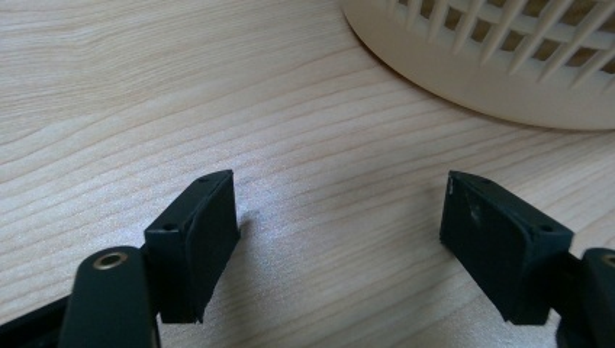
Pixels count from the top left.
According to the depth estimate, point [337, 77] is 18 centimetres from the camera.
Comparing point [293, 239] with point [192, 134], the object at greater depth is point [192, 134].
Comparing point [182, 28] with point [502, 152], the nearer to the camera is point [502, 152].
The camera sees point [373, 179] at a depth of 15 centimetres.
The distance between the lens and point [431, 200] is 15 centimetres.
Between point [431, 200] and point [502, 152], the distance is 5 centimetres.
